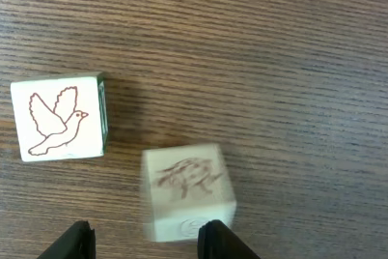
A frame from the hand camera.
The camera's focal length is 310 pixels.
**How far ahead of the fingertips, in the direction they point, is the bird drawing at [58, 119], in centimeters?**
3.2cm

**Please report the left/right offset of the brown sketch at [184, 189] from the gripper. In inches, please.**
right: 0.5in

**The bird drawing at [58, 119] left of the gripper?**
yep

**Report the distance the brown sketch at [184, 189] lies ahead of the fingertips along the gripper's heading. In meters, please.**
0.030m

